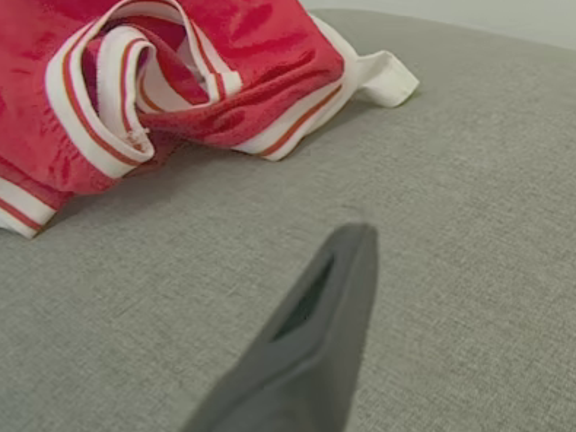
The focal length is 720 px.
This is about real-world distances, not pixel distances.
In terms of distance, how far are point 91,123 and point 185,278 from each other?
0.269ft

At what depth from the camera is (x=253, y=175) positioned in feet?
1.246

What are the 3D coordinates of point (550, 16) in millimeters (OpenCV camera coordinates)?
(252, -203, 673)

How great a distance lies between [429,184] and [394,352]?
0.105 m

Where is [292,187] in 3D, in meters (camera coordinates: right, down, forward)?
(0.003, -0.014, 0.360)

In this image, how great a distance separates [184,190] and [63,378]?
0.376ft

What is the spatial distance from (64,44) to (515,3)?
18.32 inches

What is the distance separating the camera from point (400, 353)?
24.8 centimetres

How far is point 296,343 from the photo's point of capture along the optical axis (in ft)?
0.294

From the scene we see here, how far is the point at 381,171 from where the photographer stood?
350mm

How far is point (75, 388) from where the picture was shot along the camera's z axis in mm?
296

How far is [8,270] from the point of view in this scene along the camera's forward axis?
37.5 cm

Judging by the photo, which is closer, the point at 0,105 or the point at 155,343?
the point at 155,343

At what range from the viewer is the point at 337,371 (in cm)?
9.0

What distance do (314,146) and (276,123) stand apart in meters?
0.023

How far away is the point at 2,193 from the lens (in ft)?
1.278

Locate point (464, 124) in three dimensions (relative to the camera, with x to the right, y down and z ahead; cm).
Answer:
(9.0, -5.0, 37.3)

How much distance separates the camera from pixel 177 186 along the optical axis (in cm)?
39.0

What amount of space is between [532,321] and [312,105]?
191mm
